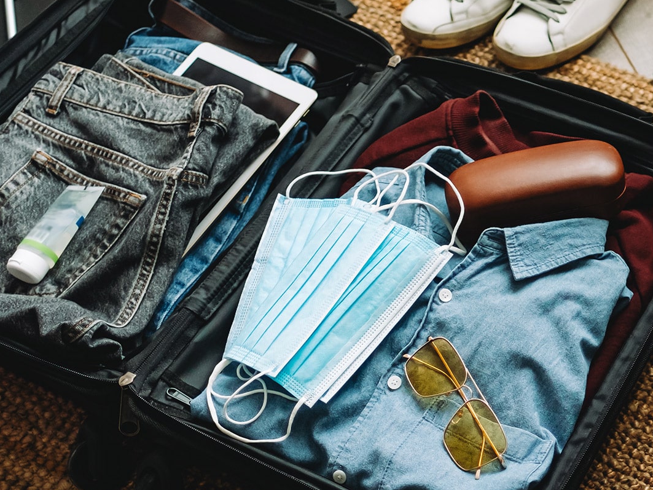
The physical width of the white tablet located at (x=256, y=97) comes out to 144 millimetres.
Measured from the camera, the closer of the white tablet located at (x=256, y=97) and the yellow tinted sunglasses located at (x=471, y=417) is the yellow tinted sunglasses.
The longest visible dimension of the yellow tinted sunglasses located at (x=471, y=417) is 127 millimetres.
